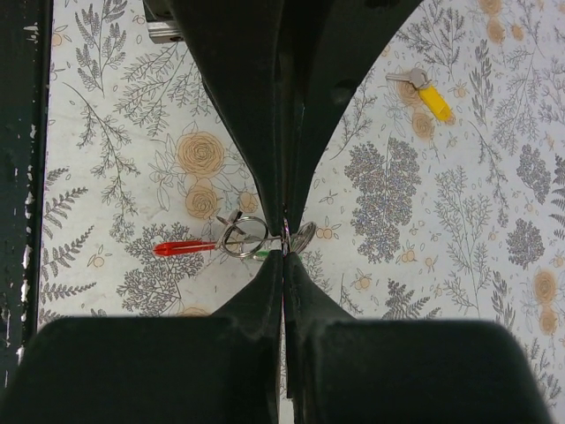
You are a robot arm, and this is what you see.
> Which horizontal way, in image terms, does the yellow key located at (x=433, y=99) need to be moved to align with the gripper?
Left.
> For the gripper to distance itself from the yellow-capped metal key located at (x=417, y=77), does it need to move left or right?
Left.
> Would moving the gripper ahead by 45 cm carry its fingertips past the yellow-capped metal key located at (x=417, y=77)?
Yes.
